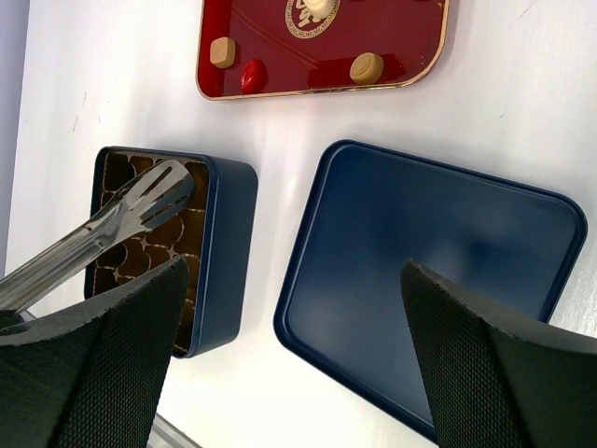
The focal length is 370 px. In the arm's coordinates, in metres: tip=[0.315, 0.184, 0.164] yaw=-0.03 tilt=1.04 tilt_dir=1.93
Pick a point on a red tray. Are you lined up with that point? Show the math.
Red tray: pixel (308, 56)
Where the gripper would land if lowered straight down: (404, 256)
Gap right in the image ~ -0.079 m
Gap up in the image ~ 0.173 m
Image right, in the arm's axes = (cos(yaw), sin(yaw)) = (cos(-0.03), sin(-0.03)) = (1.000, -0.030)
Image up, in the arm's axes = (-sin(yaw), cos(yaw)) = (0.030, 1.000)
Move = gap right * image right + gap up * image up = -0.079 * (1.000, -0.030) + 0.173 * (0.030, 1.000) = (-0.074, 0.175) m
New position = tip + move = (0.315, 0.184) + (-0.074, 0.175) = (0.241, 0.359) m
Length of the move = sqrt((-0.074)**2 + 0.175**2) = 0.190 m
Lined up (within 0.02 m)? 0.190 >= 0.02, so no
